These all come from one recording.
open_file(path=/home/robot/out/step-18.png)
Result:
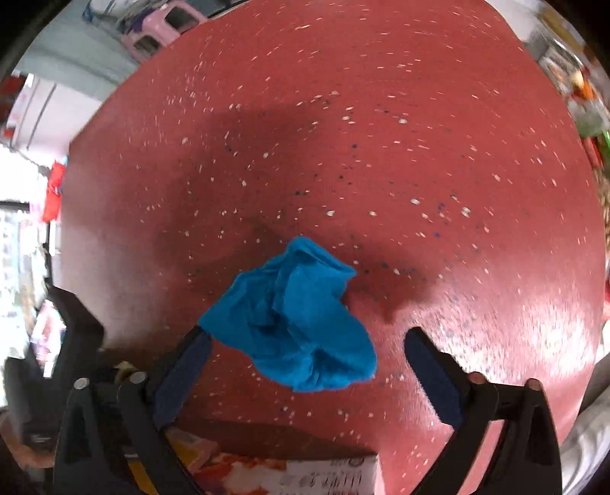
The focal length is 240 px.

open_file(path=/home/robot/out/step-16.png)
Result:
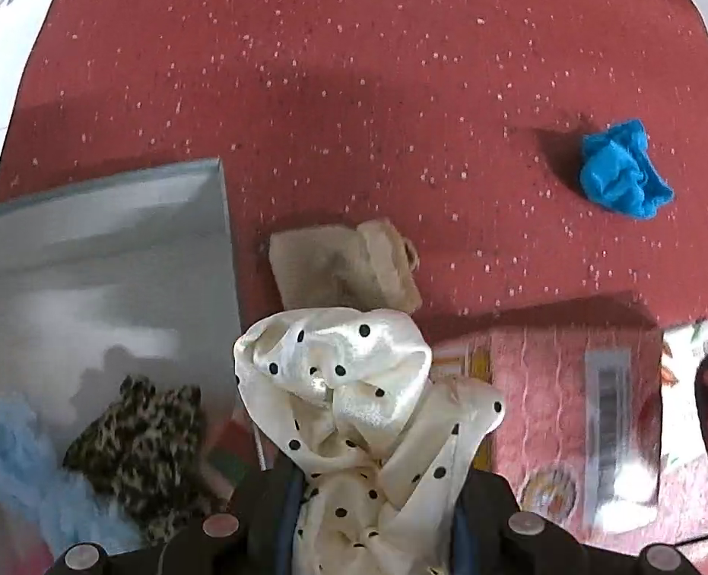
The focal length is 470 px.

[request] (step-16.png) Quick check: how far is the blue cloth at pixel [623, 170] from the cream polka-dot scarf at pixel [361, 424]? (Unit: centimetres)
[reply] 30 centimeters
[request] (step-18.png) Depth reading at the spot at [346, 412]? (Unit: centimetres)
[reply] 13 centimeters
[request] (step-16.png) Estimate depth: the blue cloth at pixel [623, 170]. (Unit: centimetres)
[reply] 29 centimeters
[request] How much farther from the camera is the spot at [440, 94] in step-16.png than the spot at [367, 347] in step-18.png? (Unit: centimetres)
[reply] 23 centimeters
